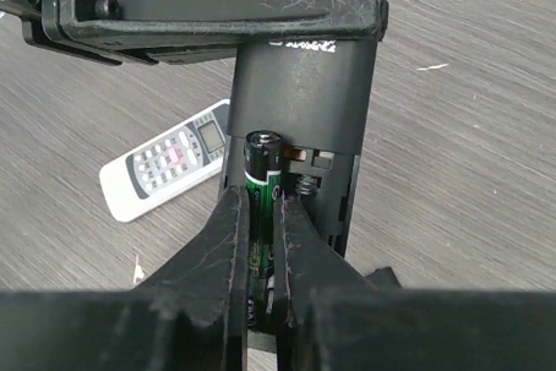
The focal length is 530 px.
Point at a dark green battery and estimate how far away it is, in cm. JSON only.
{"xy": [262, 149], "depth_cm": 13.6}
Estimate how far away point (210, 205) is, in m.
0.43
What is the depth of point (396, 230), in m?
0.39
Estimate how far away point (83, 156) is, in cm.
47.9
